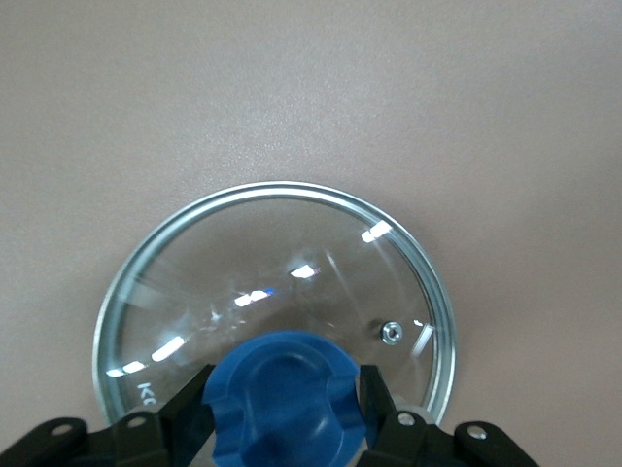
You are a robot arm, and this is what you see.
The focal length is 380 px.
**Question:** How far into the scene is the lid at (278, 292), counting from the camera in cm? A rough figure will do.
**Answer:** 18

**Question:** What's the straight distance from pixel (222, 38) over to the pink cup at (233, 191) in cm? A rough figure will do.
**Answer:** not in view

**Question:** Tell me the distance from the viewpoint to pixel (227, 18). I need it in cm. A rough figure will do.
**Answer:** 17

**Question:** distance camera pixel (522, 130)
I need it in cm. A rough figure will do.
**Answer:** 19

